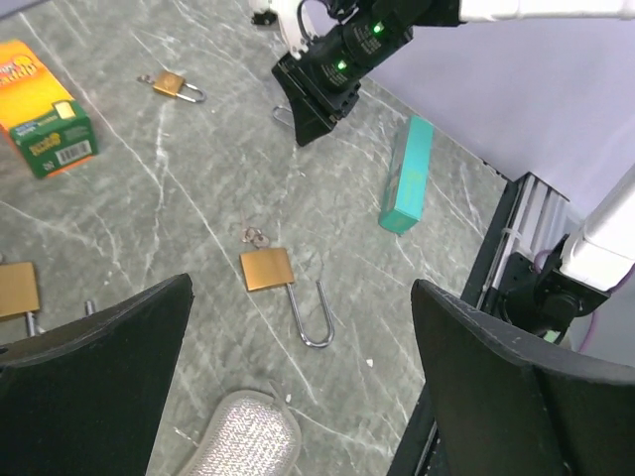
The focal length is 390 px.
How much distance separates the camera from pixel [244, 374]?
16.1 inches
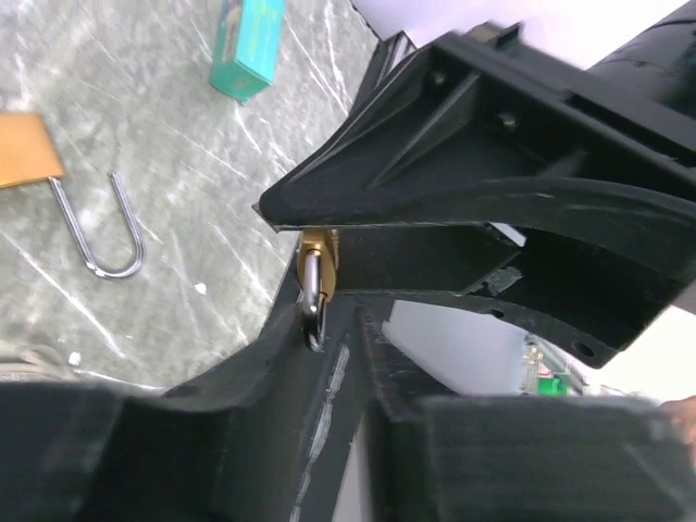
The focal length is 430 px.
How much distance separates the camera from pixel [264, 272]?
16.3 inches
